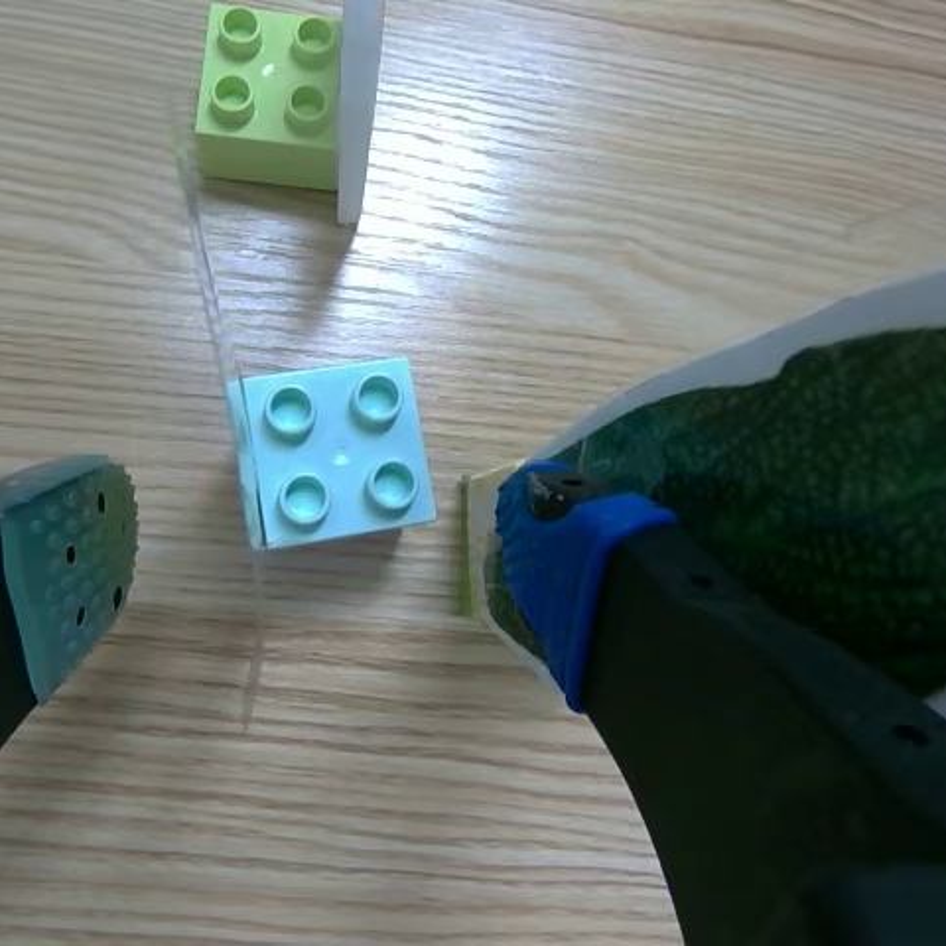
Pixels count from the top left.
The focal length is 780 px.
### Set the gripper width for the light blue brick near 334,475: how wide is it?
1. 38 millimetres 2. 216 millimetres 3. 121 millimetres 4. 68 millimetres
1. 38 millimetres

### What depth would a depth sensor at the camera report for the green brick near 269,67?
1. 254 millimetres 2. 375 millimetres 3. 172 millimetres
3. 172 millimetres

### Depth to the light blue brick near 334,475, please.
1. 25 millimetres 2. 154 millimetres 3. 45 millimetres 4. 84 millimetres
2. 154 millimetres

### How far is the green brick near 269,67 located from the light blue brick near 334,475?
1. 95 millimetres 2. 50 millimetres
1. 95 millimetres

